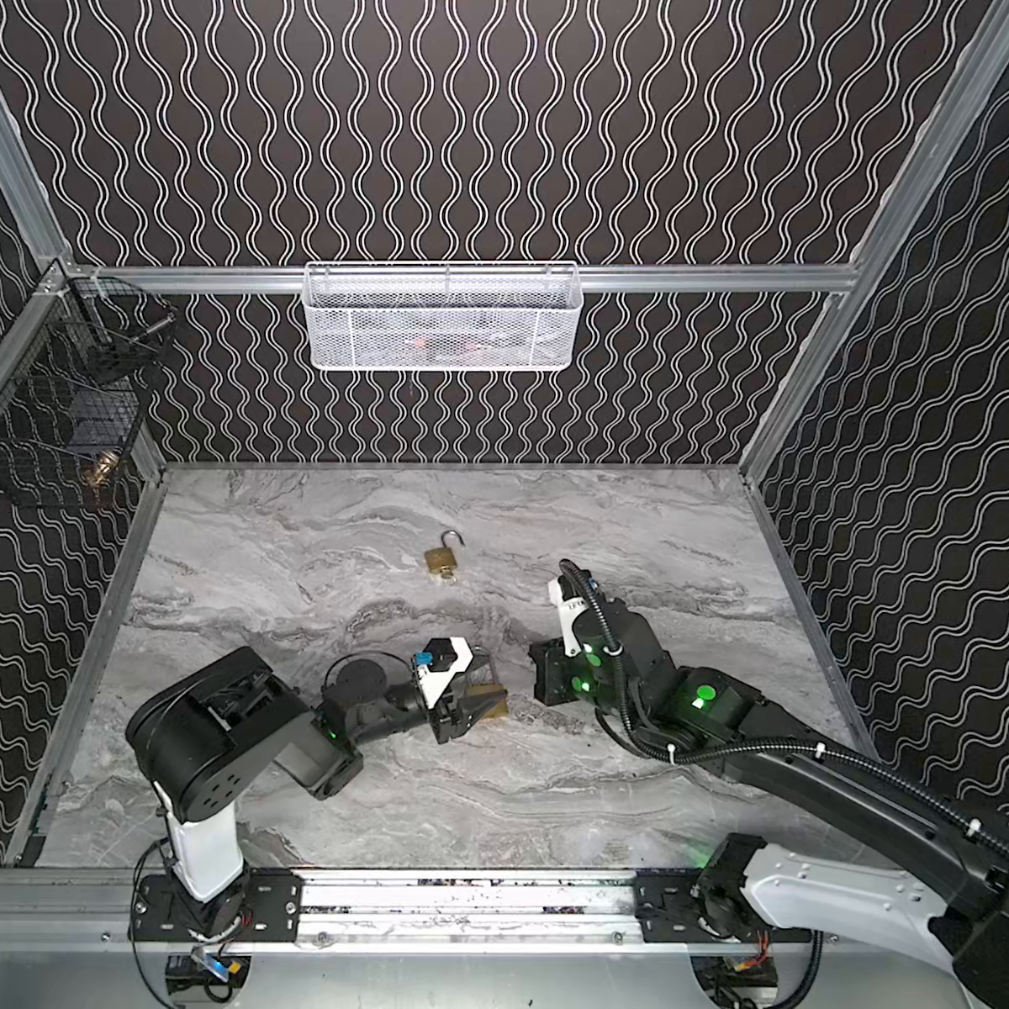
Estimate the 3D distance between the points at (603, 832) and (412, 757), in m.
0.27
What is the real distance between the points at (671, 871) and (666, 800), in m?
0.09
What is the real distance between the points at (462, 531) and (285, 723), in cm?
66.3
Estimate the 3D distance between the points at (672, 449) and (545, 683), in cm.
73.2
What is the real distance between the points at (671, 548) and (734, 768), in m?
0.63
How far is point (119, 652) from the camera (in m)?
0.98
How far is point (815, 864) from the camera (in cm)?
60.0
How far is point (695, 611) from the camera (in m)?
1.03
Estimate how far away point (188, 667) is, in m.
0.96
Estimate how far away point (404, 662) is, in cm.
66.1
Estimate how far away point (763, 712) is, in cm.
53.6
